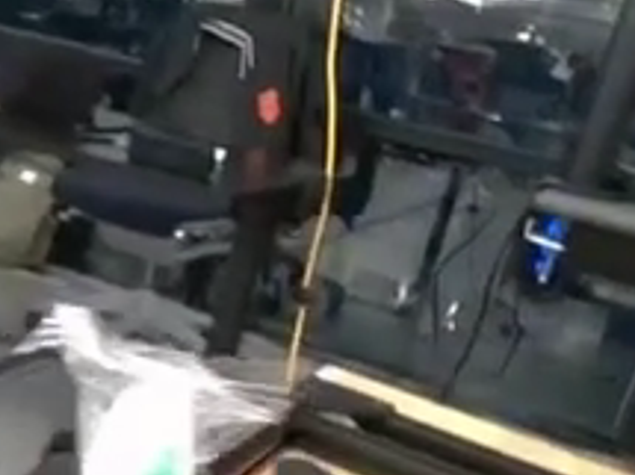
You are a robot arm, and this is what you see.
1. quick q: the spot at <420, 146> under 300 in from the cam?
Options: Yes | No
Yes
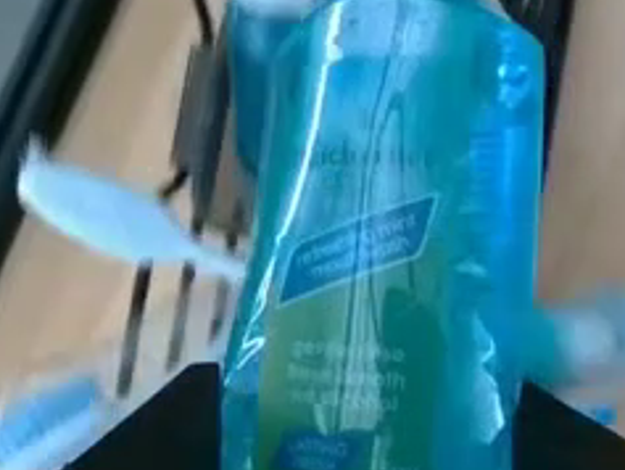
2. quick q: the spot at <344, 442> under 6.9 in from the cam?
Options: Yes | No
Yes
